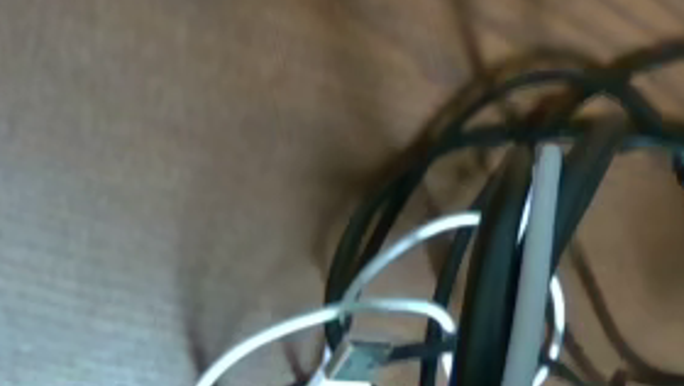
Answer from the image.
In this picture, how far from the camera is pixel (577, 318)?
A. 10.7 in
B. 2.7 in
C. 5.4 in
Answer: A
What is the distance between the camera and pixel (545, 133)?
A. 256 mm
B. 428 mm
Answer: A
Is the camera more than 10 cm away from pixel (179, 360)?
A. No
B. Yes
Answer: B
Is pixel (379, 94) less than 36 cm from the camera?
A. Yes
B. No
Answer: A
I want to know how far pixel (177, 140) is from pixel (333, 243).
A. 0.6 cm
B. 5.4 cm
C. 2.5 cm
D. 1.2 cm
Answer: B
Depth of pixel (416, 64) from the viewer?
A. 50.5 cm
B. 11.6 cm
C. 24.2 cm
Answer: C
